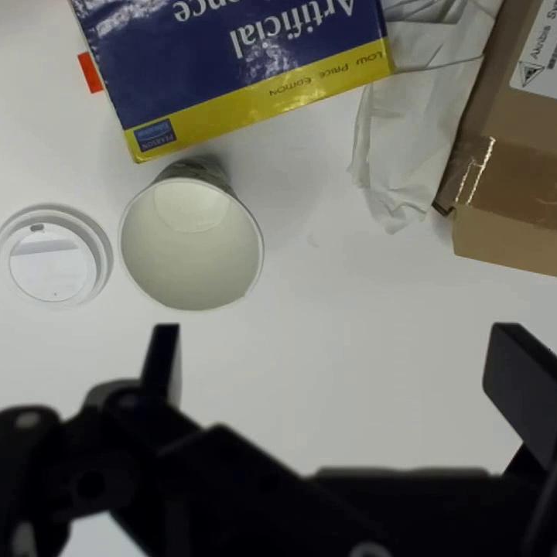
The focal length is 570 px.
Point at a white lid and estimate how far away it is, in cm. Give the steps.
Position in the image: (53, 246)
Edge pixels: (33, 301), (73, 209)
Apparent size = sqrt((73 - 33)**2 + (301 - 209)**2) = 100 px
Physical size ~ 8.2 cm
Distance = focal length * physical size / apparent size = 570 * 8.2 / 100 = 46.7 cm
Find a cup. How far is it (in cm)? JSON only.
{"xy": [191, 233], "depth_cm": 44.5}
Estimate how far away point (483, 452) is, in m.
0.590
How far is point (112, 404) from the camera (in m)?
0.113
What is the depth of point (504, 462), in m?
0.601
